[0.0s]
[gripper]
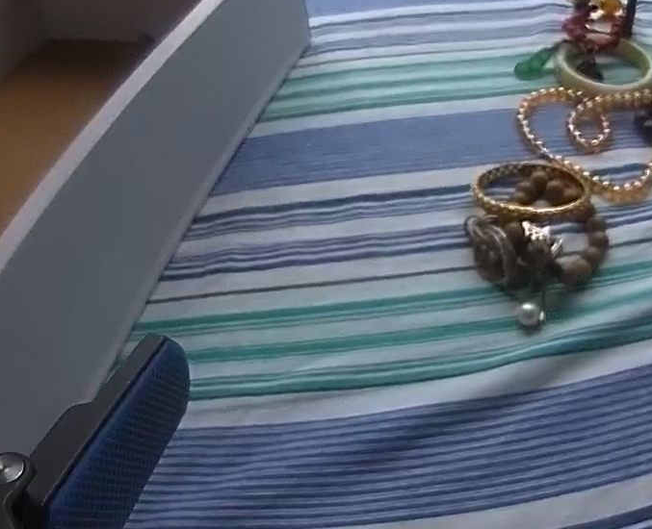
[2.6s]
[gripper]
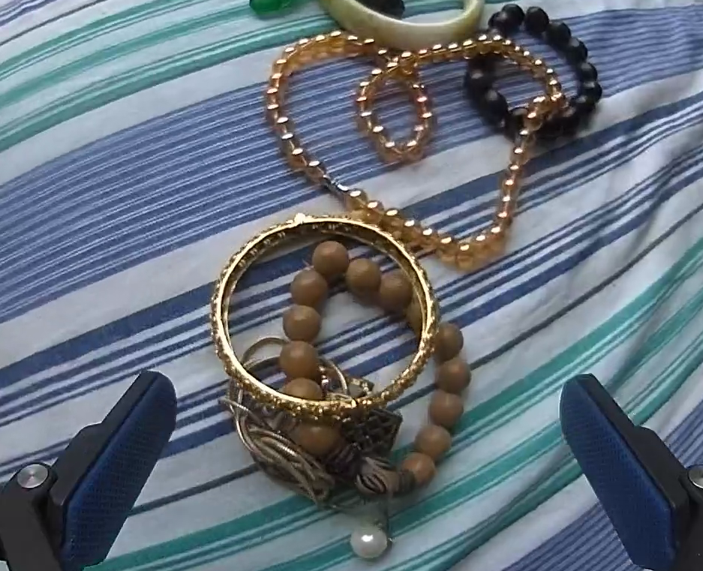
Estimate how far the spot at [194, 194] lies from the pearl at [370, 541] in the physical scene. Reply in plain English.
It comes to 0.129 m.
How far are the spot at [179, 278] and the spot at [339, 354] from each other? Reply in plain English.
Roughly 0.058 m.
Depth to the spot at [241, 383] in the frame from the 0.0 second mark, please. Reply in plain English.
About 0.289 m.
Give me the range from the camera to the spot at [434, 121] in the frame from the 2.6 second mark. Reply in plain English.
That's 0.169 m.
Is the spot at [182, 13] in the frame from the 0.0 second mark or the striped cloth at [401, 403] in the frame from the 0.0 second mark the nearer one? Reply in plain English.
Closer: the striped cloth at [401, 403] in the frame from the 0.0 second mark
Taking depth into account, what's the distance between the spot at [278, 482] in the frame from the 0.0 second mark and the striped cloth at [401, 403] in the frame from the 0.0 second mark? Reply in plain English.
Around 0.067 m, point to point.
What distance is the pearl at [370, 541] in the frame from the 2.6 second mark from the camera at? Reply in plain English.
Close to 0.133 m.
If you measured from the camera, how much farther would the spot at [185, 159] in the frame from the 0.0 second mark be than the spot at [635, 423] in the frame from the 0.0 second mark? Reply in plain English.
0.101 m more distance.
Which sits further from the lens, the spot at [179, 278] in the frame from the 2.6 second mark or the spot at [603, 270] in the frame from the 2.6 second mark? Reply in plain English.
The spot at [603, 270] in the frame from the 2.6 second mark is the farther one.
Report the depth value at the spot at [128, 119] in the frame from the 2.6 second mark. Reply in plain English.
0.152 m, roughly.
